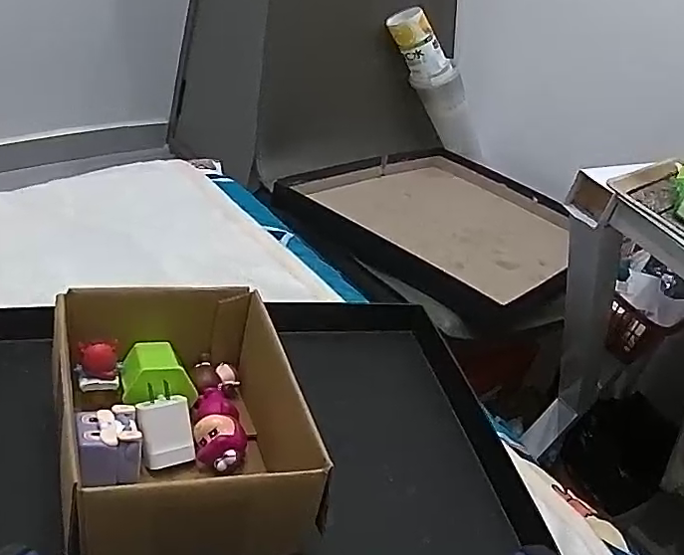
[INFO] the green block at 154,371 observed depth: 53.2 cm
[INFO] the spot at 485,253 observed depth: 99.2 cm
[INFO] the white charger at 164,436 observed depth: 51.5 cm
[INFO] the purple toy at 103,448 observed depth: 47.1 cm
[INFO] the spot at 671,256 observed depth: 58.7 cm
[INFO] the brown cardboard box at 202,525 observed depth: 41.8 cm
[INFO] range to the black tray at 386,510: 55.2 cm
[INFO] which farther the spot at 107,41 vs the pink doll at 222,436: the spot at 107,41
